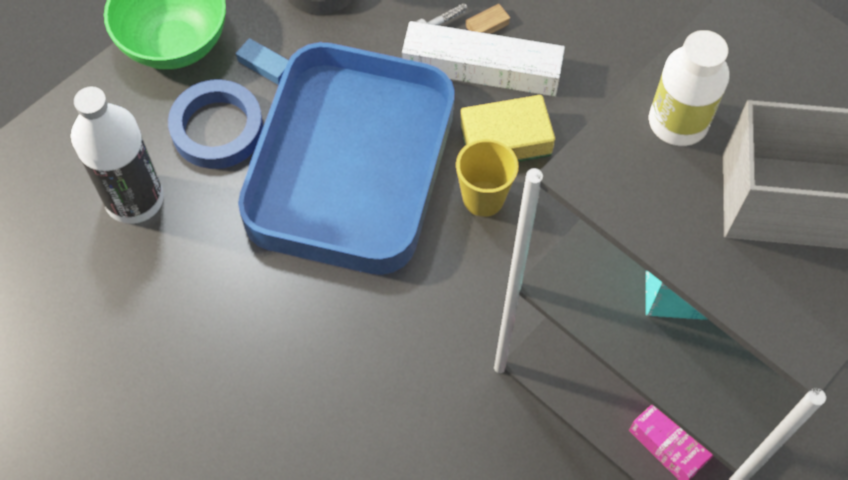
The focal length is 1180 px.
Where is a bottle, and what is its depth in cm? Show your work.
Pixel: (690, 89)
Opposite edges: (661, 77), (720, 98)
Apparent size = √((720 - 661)² + (98 - 77)²) = 63 px
Physical size ≈ 4.5 cm
Depth = focal length · physical size / apparent size = 1180 · 4.5 / 63 = 84.3 cm
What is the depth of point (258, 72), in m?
1.417
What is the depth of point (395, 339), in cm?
126.8
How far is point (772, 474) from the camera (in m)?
1.205
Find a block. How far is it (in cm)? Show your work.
Pixel: (262, 60)
Opposite edges: (240, 48), (283, 72)
Apparent size = √((283 - 240)² + (72 - 48)²) = 49 px
Physical size ≈ 6.2 cm
Depth = focal length · physical size / apparent size = 1180 · 6.2 / 49 = 149.3 cm
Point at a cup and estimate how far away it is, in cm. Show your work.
Pixel: (486, 173)
Opposite edges: (481, 139), (496, 212)
Apparent size = √((496 - 481)² + (212 - 139)²) = 75 px
Physical size ≈ 8.5 cm
Depth = focal length · physical size / apparent size = 1180 · 8.5 / 75 = 133.7 cm
